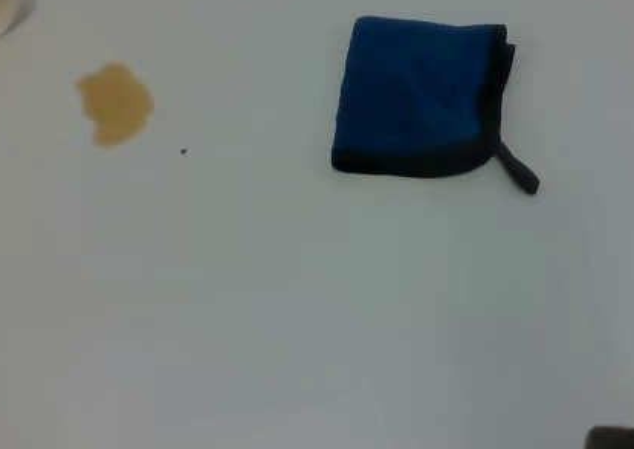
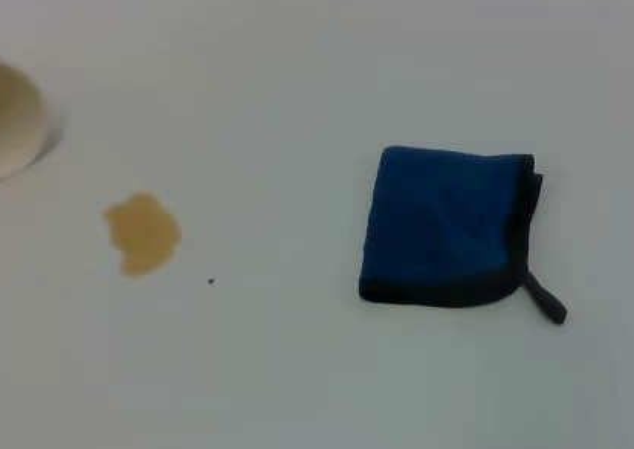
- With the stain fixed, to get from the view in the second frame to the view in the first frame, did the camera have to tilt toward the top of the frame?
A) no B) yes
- A
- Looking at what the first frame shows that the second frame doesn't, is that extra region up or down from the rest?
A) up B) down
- B
